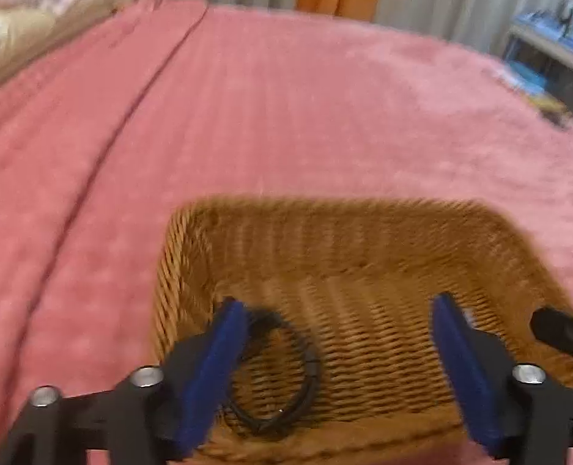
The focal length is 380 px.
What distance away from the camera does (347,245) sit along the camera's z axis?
0.972 ft

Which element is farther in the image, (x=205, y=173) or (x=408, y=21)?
(x=408, y=21)

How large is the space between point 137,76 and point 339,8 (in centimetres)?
149.6

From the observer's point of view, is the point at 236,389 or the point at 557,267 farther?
the point at 557,267

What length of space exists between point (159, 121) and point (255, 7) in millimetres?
1497

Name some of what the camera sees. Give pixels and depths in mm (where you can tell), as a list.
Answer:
- pink bedspread (279, 109): 529 mm
- wicker basket (359, 231): 294 mm
- black hair tie (285, 375)

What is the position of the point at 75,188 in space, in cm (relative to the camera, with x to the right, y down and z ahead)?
(-20.9, -3.9, 32.7)

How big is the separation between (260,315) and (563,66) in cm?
240.3

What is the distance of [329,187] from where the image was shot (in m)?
0.40

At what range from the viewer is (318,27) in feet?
3.35

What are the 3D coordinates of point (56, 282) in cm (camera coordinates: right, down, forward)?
(-18.6, 4.2, 26.0)

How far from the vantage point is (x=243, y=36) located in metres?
0.83

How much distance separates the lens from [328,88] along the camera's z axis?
624mm

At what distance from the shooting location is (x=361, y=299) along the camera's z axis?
285 mm

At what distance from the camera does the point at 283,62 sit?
0.71 metres

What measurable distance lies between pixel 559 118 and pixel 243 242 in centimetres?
96.2

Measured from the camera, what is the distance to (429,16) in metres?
1.68

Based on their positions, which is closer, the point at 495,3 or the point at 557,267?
the point at 557,267
